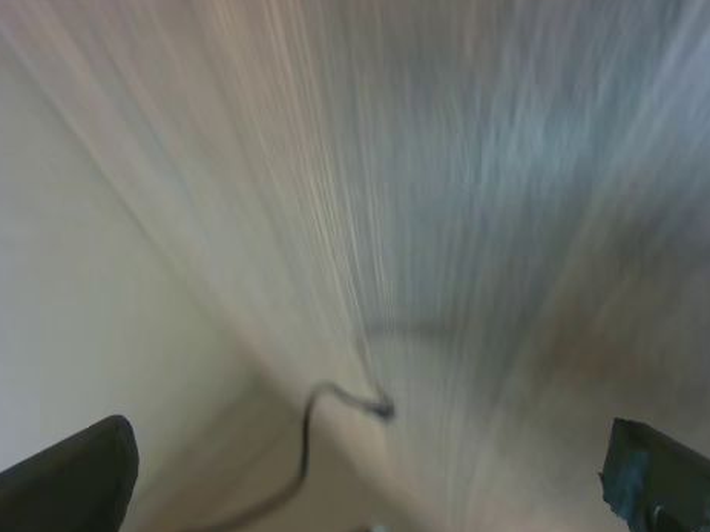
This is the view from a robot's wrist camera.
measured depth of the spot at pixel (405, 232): 16.0 centimeters
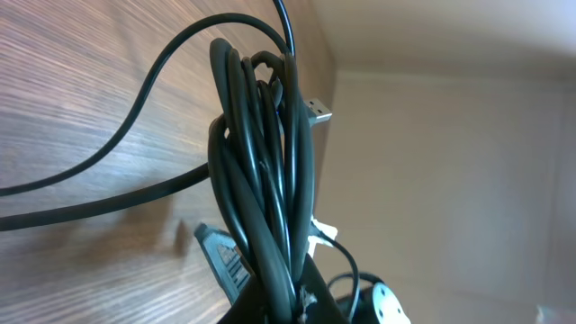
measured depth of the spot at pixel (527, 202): 81.1 centimeters
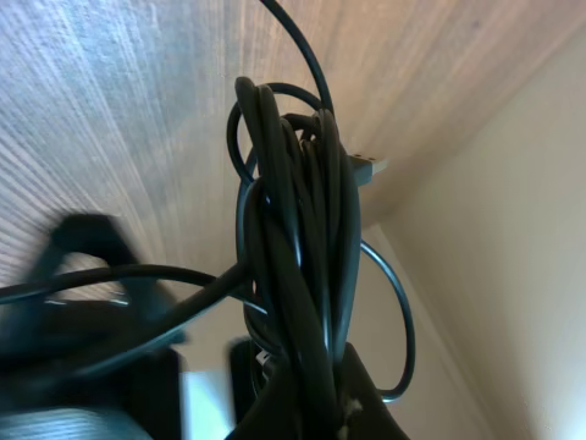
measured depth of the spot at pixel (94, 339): 15.0 centimeters
